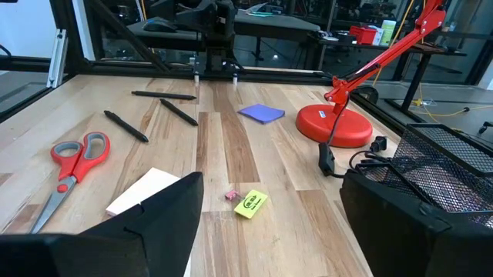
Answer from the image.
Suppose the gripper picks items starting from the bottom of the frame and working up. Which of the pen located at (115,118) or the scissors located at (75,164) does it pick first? the scissors
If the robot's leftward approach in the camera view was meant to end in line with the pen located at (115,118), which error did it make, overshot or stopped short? stopped short
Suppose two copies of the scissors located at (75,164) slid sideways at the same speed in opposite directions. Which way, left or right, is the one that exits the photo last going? right
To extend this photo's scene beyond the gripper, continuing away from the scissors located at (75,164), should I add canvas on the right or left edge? right
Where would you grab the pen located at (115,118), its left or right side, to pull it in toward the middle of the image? right
